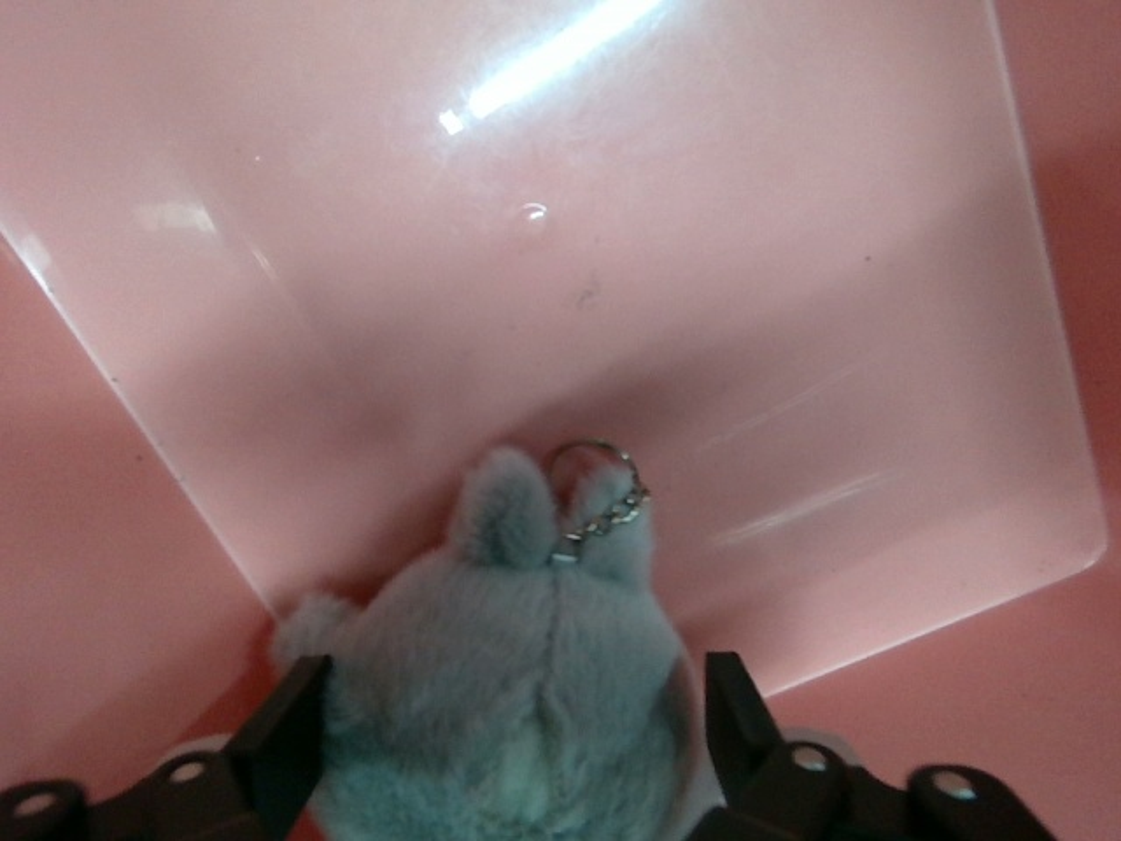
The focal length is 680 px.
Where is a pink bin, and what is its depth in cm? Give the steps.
Position in the image: (612, 265)
Edges: (84, 347), (1065, 347)
Apparent size = 1065 - 84 = 981 px
Real size: about 24.0 cm
Depth = focal length * real size / apparent size = 680 * 24.0 / 981 = 16.6 cm
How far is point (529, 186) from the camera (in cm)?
15.3
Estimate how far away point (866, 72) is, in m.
0.149
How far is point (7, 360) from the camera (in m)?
0.145
